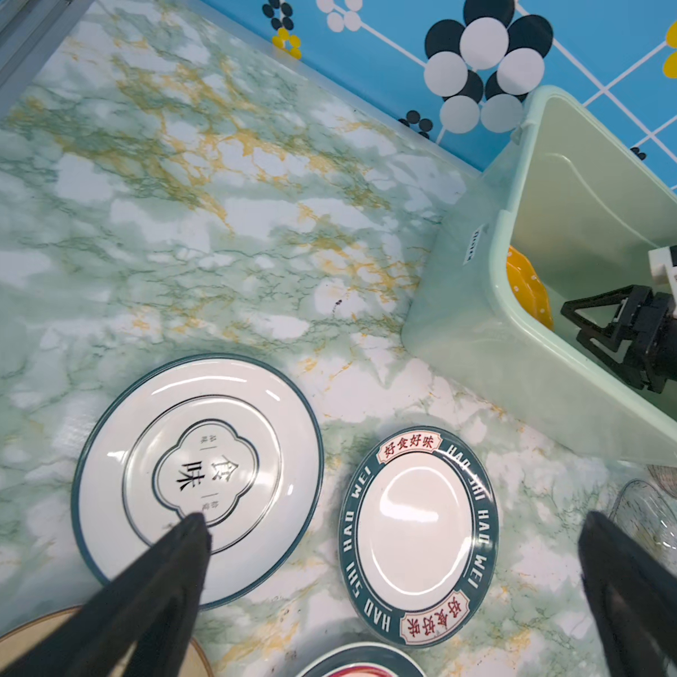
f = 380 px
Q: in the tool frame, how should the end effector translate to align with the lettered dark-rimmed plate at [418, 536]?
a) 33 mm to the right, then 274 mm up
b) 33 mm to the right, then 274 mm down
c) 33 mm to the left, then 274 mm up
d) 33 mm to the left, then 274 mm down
b) 33 mm to the right, then 274 mm down
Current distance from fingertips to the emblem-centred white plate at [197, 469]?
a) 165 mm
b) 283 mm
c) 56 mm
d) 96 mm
b) 283 mm
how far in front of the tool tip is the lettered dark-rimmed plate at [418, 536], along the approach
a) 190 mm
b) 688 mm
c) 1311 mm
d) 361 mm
a) 190 mm
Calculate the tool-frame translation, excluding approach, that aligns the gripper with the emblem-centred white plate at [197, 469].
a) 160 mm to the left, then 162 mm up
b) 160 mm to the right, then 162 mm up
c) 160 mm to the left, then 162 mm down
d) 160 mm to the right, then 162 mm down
c) 160 mm to the left, then 162 mm down
